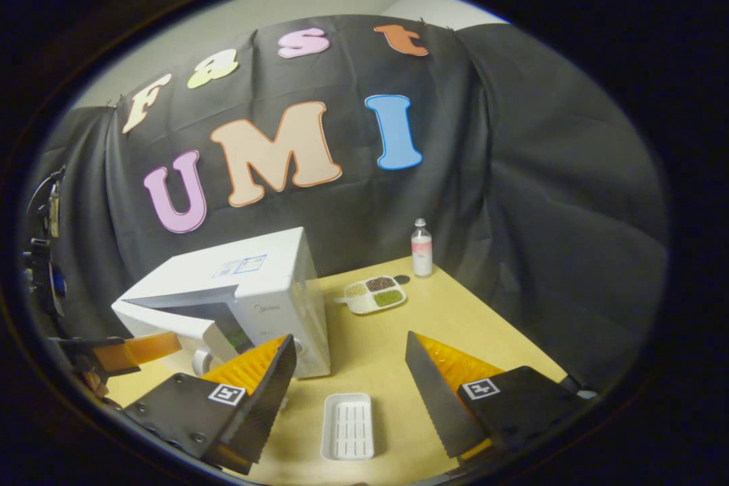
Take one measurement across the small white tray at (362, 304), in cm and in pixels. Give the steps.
True span ≈ 17.8 cm
Edges: (340, 302), (402, 287)
Apparent span = sqrt((402 - 340)^2 + (302 - 287)^2) = 64 px
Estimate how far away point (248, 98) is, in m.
0.46
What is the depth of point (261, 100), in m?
0.47
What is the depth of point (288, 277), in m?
0.27
